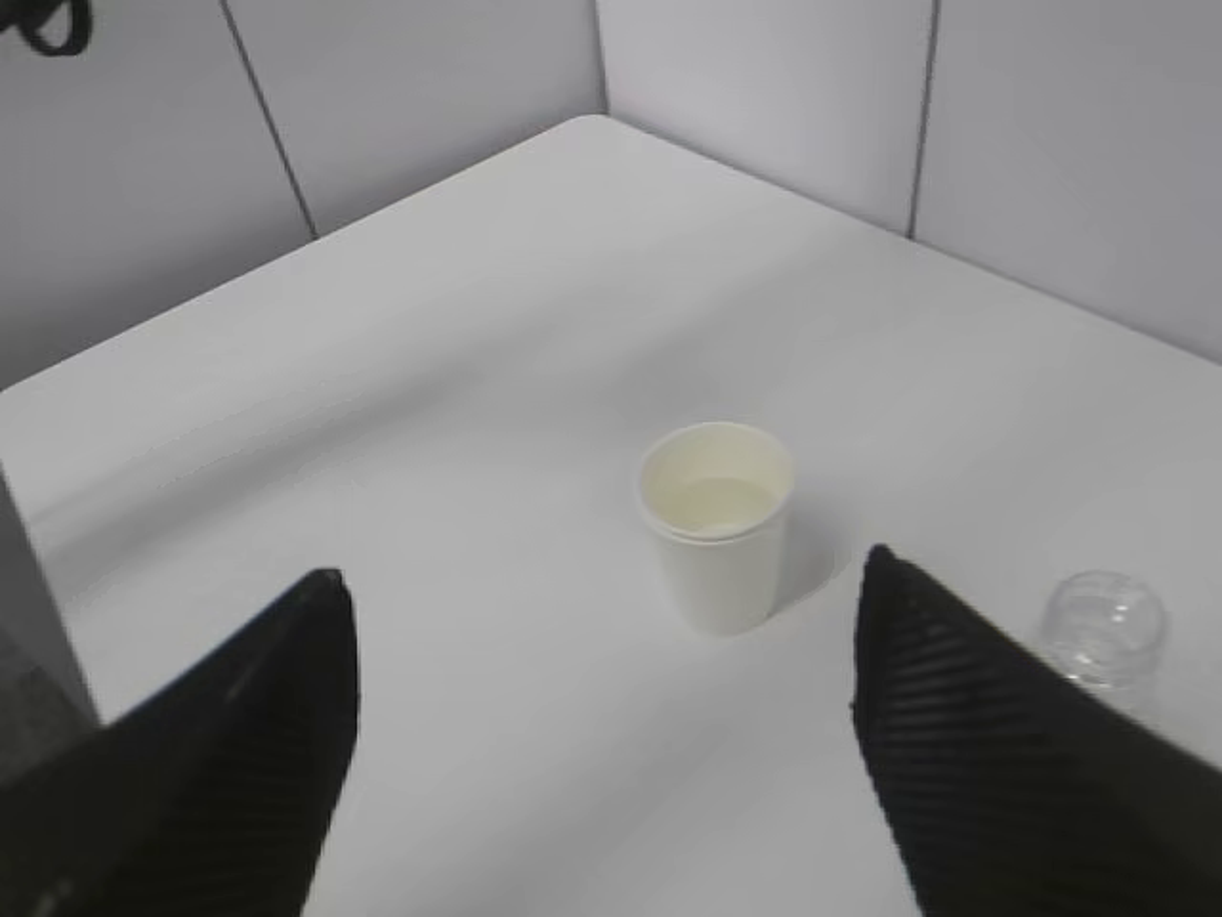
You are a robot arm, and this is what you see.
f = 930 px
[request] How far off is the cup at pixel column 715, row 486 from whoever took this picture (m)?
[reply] 0.472 meters
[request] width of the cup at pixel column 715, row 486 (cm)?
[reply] 6.3 centimeters
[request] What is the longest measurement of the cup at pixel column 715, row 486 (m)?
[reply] 0.105 meters
